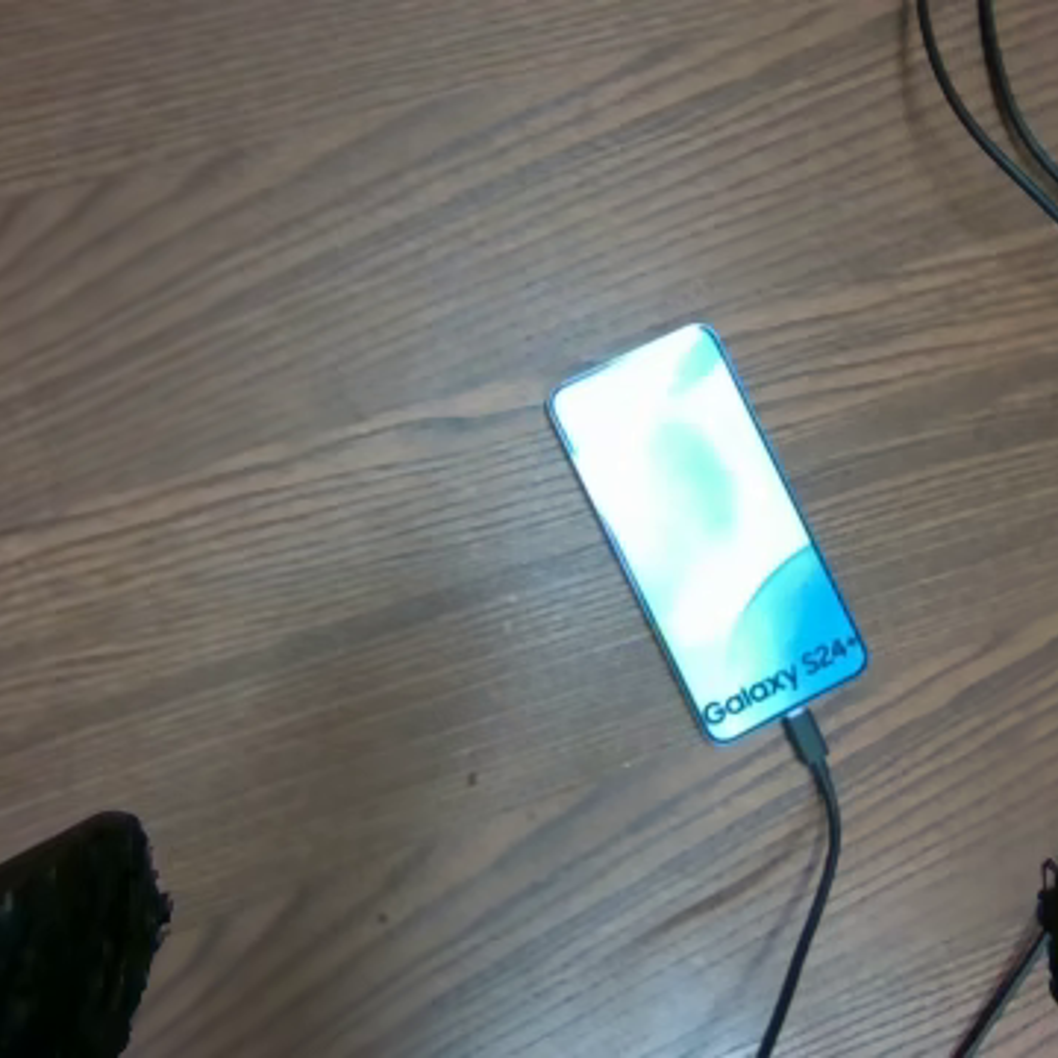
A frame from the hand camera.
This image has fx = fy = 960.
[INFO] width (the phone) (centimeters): 7.3
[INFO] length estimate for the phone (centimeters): 15.8
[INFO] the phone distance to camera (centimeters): 38.4
